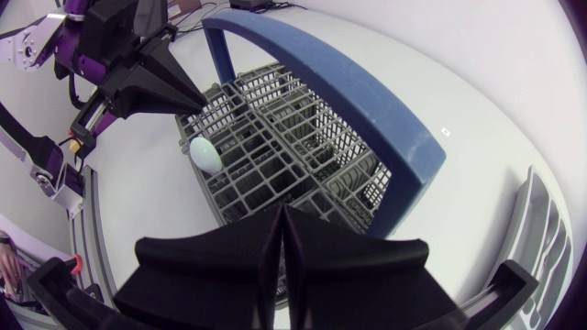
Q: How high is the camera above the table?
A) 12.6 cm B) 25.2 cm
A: B) 25.2 cm
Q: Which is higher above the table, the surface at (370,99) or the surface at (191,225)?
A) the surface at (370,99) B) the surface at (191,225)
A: A) the surface at (370,99)
